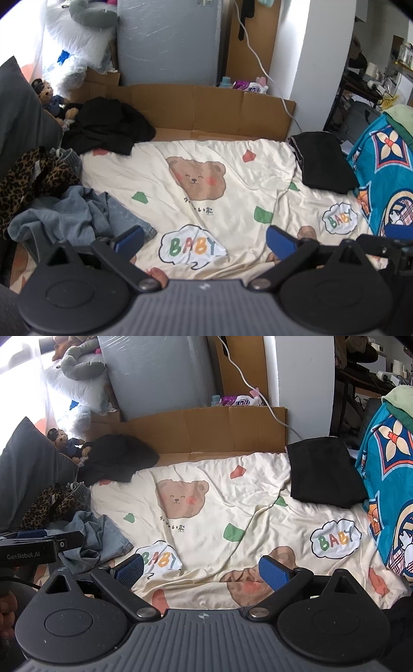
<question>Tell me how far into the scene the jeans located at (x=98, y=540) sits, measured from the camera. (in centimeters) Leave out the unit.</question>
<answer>58.1</answer>
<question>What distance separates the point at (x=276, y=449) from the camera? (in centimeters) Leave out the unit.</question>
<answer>79.0</answer>
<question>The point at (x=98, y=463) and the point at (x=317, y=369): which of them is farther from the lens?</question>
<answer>point at (x=98, y=463)</answer>
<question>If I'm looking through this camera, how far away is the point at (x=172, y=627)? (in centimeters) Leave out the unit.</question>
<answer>5.0</answer>
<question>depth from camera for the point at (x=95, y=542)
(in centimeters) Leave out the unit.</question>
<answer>55.1</answer>
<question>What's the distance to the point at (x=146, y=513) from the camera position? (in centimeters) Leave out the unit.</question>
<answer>67.1</answer>
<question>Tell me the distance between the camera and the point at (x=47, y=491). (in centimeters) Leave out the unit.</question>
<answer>64.1</answer>
